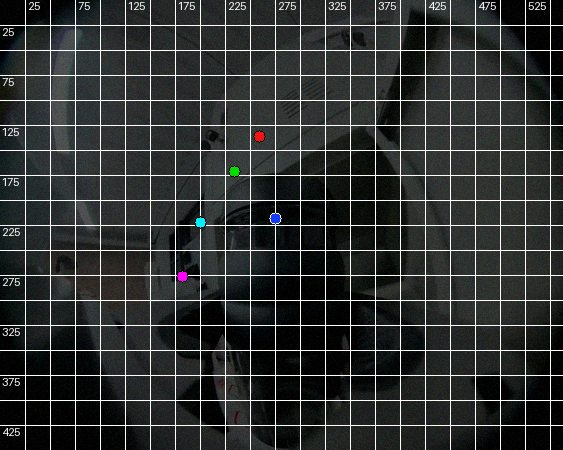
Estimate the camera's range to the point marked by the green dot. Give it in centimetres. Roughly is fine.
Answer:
The point marked by the green dot sits about 20cm away.
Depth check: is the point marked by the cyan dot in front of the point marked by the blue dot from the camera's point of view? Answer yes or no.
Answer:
no
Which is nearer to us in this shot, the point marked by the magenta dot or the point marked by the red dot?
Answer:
The point marked by the red dot, it seems.
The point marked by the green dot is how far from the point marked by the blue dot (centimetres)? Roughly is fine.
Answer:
The distance is about 17cm.
